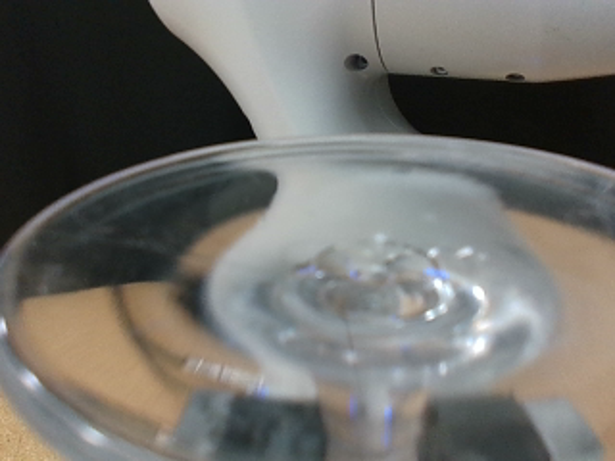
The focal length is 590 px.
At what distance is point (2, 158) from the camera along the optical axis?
20.47 inches

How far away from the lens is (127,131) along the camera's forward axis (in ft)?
1.697

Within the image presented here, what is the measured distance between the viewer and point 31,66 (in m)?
0.487
